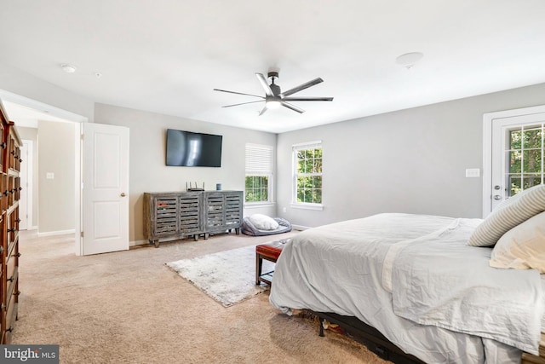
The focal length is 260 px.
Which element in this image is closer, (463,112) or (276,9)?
(276,9)

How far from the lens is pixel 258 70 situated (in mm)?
2863

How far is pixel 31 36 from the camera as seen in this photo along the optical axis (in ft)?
7.33

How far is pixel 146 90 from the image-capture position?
11.9ft

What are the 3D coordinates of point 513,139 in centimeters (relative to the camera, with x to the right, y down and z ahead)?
(324, -57, 346)

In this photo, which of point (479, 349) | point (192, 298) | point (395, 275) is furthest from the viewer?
point (192, 298)

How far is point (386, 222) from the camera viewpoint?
259 centimetres

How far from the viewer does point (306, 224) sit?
6008mm

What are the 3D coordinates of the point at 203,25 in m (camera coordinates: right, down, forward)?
(-0.55, -1.25, 2.06)

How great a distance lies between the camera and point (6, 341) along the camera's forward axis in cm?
154

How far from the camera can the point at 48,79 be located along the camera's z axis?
3.24m

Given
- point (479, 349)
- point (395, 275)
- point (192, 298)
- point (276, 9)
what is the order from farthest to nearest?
1. point (192, 298)
2. point (276, 9)
3. point (395, 275)
4. point (479, 349)

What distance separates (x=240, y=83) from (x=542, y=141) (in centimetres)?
390

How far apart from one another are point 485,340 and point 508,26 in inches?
92.1

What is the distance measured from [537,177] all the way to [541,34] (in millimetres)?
1980

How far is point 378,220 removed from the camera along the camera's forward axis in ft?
9.10

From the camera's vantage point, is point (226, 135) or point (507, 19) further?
point (226, 135)

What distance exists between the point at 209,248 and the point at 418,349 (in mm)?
3535

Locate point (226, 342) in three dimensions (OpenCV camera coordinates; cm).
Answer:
(-33, 115, 185)

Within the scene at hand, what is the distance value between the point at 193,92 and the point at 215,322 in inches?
116

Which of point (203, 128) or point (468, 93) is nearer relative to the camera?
point (468, 93)

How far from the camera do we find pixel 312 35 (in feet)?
7.20

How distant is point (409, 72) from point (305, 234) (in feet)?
7.49
